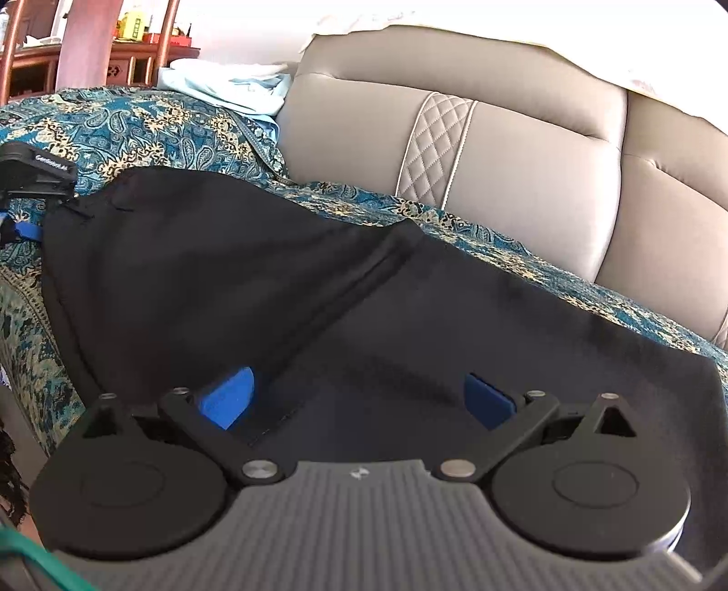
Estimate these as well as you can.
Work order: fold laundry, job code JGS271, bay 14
Query: Which of the teal paisley cover at (150, 132) or the light blue cloth at (228, 87) is the shorter distance from the camera?
Result: the teal paisley cover
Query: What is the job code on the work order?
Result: JGS271
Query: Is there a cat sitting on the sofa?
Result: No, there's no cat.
Query: What's the z-distance of the surface at (404, 356) from the camera? I need it in metres.
Result: Somewhere near 0.175 metres.
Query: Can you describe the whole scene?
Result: A black garment is spread over a teal paisley cover on a sofa with a greyish-beige padded back. A light blue cloth lies near the sofa back, and wooden furniture with some bottles on it is in the background. Dark gripper parts with round pads and blue details are in the foreground, and part of another gripper is holding the garment at the left.
Query: Determine whether the black pants at (282, 282) is positioned at a distance of less than 0.4 metres from the camera.
Result: yes
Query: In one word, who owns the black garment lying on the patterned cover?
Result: Unknown; the photo can't show that.
